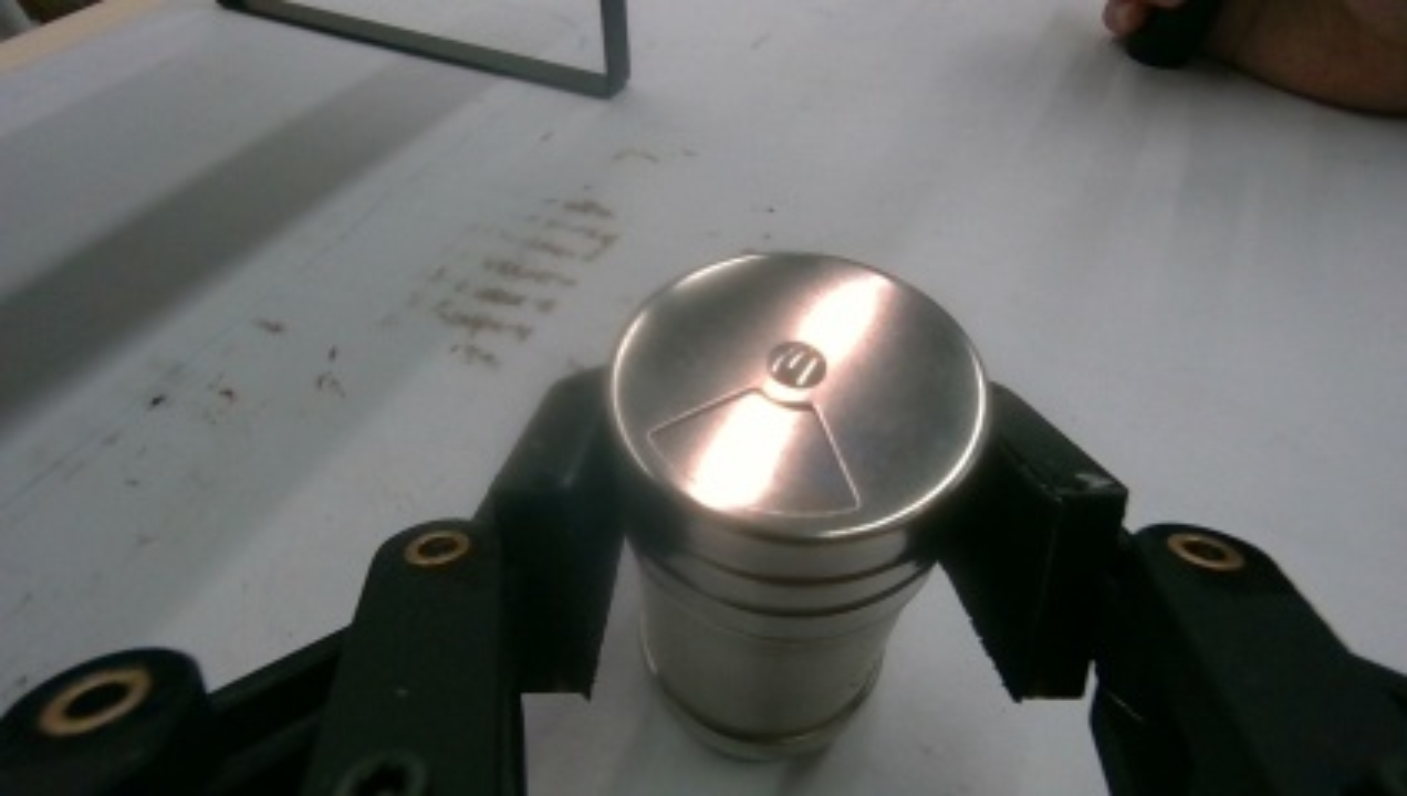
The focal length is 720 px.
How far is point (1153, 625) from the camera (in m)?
0.063
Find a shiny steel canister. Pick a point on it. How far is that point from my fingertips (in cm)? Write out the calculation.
Where the fingertips would meet: at (769, 412), depth: about 11.2 cm
Shiny steel canister: at (798, 383), depth: about 6.4 cm
Ahead = object depth - fingertip depth = 6.4 - 11.2 = -4.8 cm
Right of the fingertips: about -0.2 cm
Down from the fingertips: about -0.3 cm
Distance = sqrt(ahead^2 + right^2 + down^2) = sqrt((-4.8)^2 + (-0.2)^2 + (-0.3)^2) = 4.8 cm
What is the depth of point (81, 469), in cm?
16.4
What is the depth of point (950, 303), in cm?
19.6
